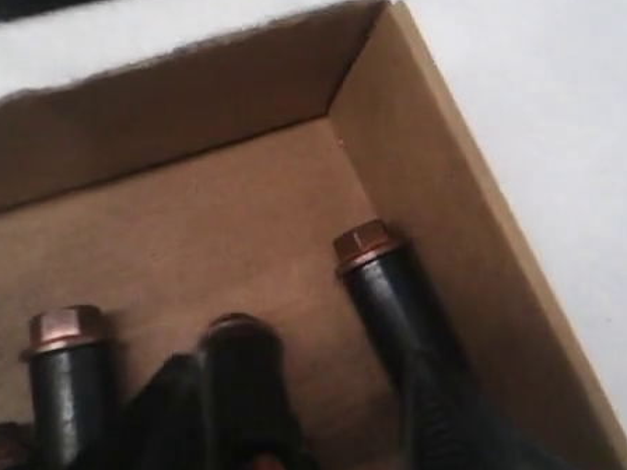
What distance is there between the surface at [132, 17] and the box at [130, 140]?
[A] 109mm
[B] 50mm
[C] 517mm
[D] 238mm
[B]
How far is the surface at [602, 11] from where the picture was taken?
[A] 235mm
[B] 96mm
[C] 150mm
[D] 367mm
[A]
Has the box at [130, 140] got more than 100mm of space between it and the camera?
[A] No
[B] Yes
[B]
